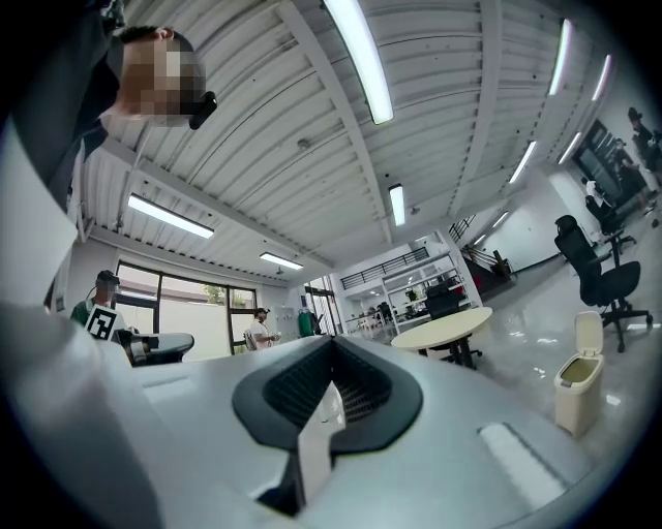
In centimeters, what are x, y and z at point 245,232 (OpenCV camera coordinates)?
(-161.5, -49.8, 256.6)

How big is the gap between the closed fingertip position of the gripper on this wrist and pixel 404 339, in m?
1.578

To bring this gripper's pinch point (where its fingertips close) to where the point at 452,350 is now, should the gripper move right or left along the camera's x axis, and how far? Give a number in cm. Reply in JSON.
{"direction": "right", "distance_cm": 126.5}

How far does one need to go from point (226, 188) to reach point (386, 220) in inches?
112.91

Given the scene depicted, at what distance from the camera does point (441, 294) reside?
2060 mm

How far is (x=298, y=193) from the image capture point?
2.140 meters

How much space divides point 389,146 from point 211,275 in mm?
4484

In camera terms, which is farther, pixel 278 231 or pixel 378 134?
pixel 278 231

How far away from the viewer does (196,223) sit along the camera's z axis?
1.607m

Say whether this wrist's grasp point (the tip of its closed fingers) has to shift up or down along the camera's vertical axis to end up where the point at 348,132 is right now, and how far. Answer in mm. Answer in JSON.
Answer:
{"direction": "up", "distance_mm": 1454}

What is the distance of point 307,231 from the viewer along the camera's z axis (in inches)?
122.43

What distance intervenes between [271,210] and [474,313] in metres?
2.878

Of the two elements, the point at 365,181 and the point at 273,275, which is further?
the point at 273,275

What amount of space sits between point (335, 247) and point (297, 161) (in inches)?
102.92

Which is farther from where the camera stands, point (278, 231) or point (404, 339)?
point (278, 231)

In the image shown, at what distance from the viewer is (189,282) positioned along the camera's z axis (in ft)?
9.462

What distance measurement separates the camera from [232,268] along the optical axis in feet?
11.708

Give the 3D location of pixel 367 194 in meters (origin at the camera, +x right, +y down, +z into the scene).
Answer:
(0.555, -1.136, 2.545)

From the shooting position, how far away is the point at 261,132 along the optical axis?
1230 millimetres

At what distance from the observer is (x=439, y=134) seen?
1.603m

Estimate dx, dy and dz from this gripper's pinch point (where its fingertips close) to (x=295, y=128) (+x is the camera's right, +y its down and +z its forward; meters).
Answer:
(-0.408, -1.419, 1.199)

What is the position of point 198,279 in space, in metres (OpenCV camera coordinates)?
(-3.313, 0.457, 3.047)

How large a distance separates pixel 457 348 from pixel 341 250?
3.483m

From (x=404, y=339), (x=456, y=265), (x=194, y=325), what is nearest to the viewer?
(x=404, y=339)

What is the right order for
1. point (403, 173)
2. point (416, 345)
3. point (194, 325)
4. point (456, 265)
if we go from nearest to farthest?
point (416, 345)
point (403, 173)
point (194, 325)
point (456, 265)

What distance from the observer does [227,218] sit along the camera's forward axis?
190.7 centimetres

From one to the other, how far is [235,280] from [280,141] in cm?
381.1
